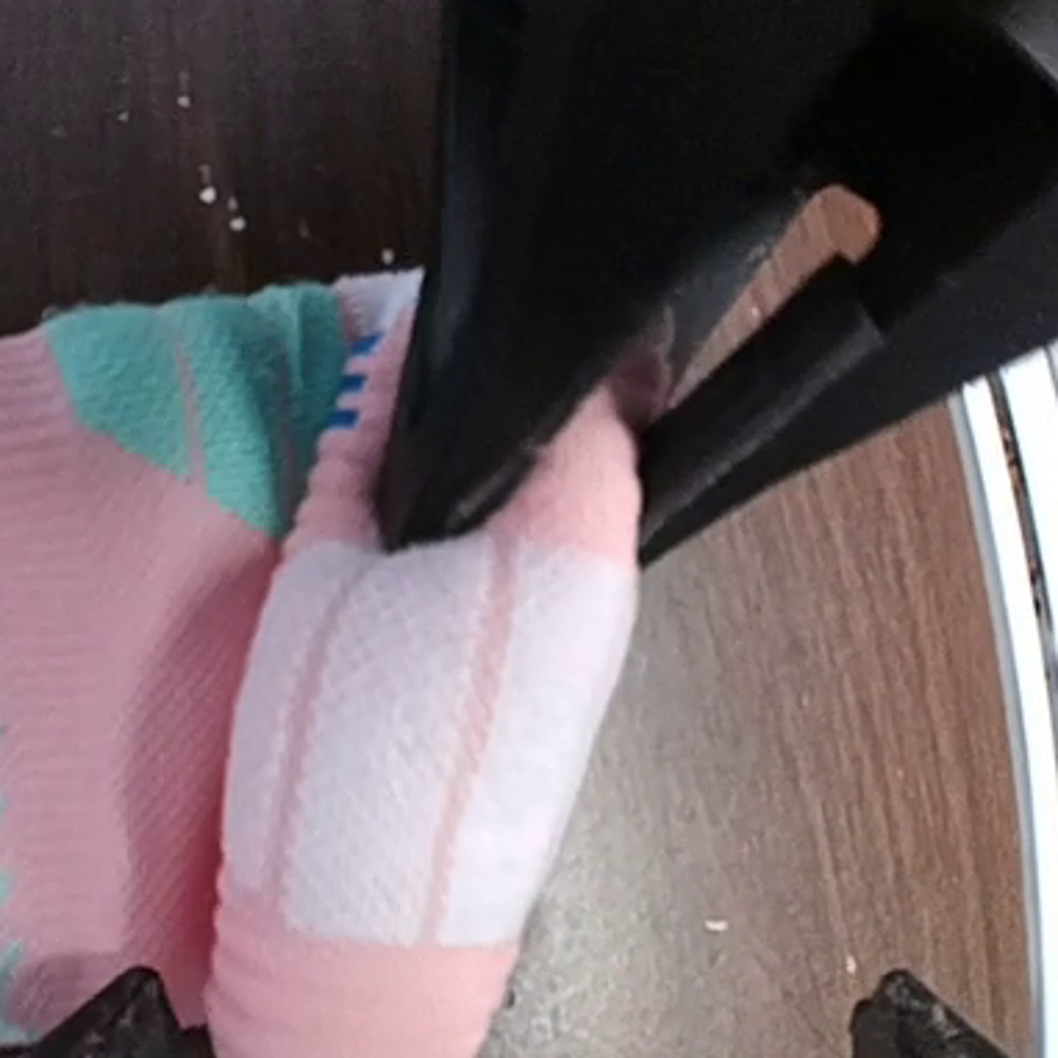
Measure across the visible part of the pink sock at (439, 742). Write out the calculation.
Real size ≈ 3.5 cm
Edges: (246, 677), (575, 789)
Apparent size = √((575 - 246)² + (789 - 677)²) = 348 px
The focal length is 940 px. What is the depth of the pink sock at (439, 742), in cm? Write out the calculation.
Depth = focal length × real size / apparent size = 940 × 3.5 / 348 = 9.5 cm
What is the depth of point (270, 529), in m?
0.106
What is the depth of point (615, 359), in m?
0.077
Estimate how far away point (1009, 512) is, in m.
0.185
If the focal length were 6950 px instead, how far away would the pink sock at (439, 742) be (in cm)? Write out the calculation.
Depth = focal length × real size / apparent size = 6950 × 3.5 / 348 = 69.9 cm
